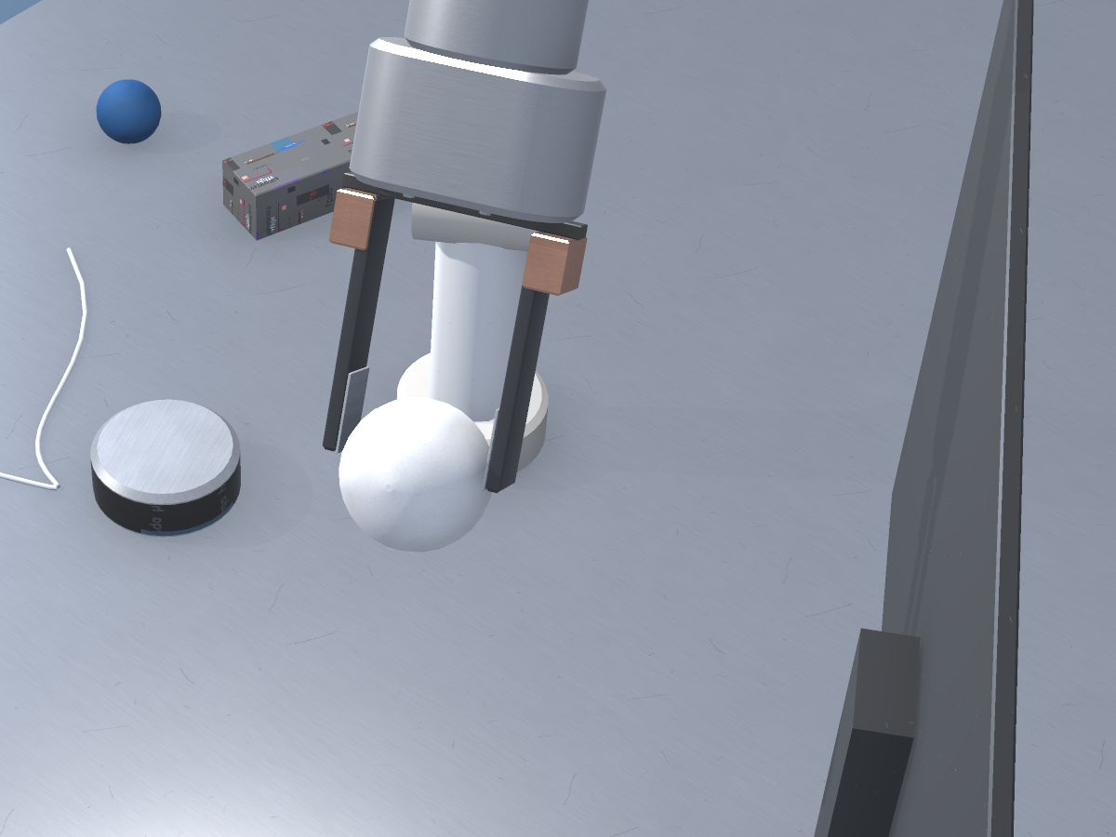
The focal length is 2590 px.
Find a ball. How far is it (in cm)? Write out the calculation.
Pixel: (415, 474)
Endpoints: (410, 397), (419, 550)
Apparent size = sqrt((419 - 410)**2 + (550 - 397)**2) = 153 px
Physical size ~ 6.5 cm
Depth = focal length * physical size / apparent size = 2590 * 6.5 / 153 = 110.0 cm
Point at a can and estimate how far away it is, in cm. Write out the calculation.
Pixel: (166, 468)
Endpoints: (91, 468), (240, 468)
Apparent size = 240 - 91 = 149 px
Physical size ~ 8.4 cm
Depth = focal length * physical size / apparent size = 2590 * 8.4 / 149 = 146.0 cm
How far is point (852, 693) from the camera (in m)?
1.08
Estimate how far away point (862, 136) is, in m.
1.80
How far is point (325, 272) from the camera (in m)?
1.65
